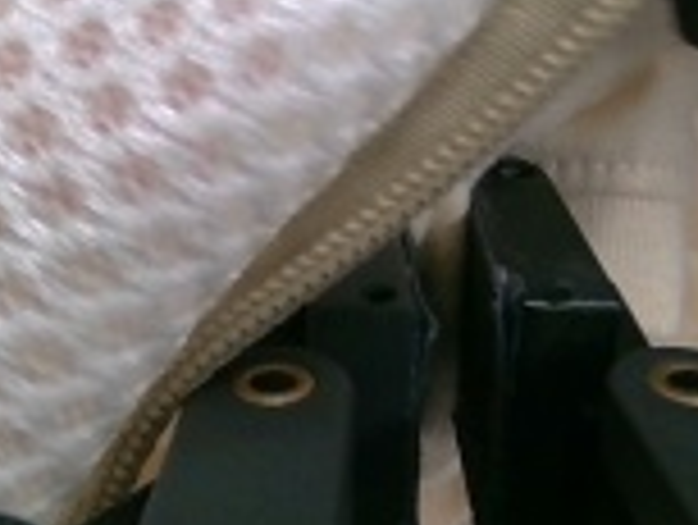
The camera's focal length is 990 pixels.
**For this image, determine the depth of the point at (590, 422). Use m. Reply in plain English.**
Roughly 0.079 meters from the viewpoint.

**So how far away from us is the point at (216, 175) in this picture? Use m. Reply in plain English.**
Roughly 0.087 meters from the viewpoint.

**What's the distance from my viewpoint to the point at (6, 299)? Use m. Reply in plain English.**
Roughly 0.092 meters.

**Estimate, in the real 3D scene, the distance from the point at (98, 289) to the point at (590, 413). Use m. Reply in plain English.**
About 0.045 meters, straight-line.

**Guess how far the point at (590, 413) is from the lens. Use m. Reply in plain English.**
I'd estimate 0.079 meters.

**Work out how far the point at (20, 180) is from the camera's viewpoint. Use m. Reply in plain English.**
It's roughly 0.091 meters from the lens.

